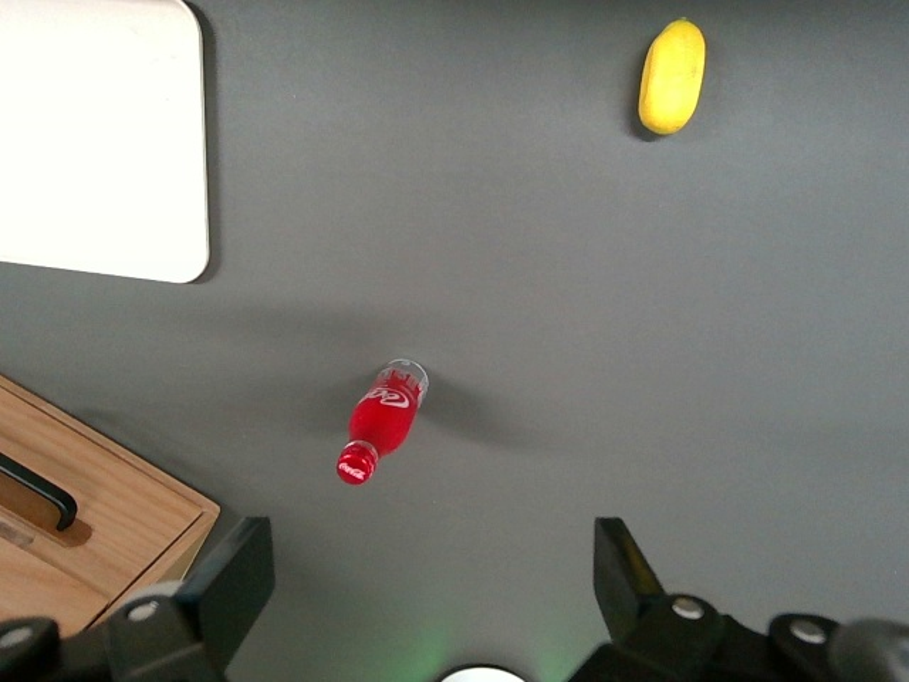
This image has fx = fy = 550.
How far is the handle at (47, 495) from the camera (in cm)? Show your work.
Actual span ≈ 8.8 cm
Edge pixels: (8, 456), (73, 522)
Apparent span = √((73 − 8)² + (522 − 456)²) = 93 px
Depth = focal length × actual span ÷ apparent span = 550 × 8.8 ÷ 93 = 52.0 cm
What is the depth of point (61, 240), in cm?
57.7
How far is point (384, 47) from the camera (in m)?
0.497
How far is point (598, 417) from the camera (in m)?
0.583
